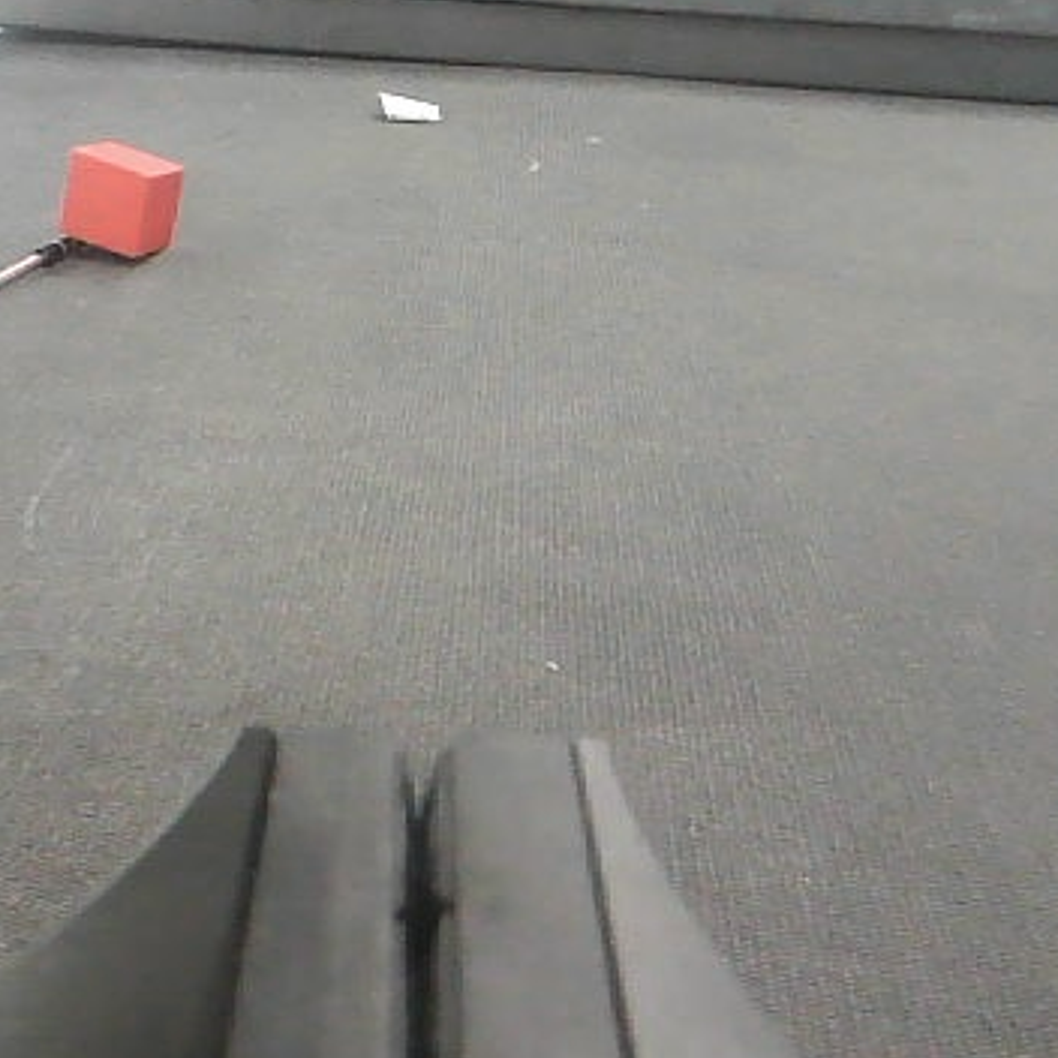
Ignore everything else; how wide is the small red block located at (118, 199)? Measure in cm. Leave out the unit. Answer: 4.4
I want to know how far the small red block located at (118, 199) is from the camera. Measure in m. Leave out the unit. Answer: 0.598
